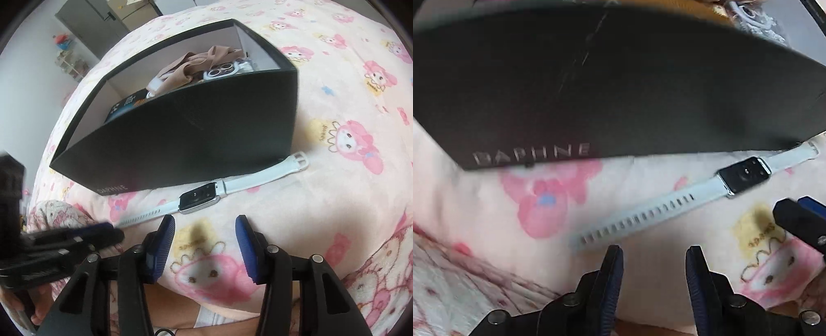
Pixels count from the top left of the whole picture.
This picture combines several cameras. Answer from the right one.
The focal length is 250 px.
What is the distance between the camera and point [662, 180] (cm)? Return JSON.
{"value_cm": 16.9}
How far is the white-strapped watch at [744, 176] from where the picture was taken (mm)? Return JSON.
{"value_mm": 164}
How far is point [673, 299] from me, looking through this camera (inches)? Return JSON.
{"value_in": 5.7}
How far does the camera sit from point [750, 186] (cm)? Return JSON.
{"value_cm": 16.1}
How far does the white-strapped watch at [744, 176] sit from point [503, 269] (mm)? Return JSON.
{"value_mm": 177}
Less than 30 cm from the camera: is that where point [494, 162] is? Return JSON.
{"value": true}
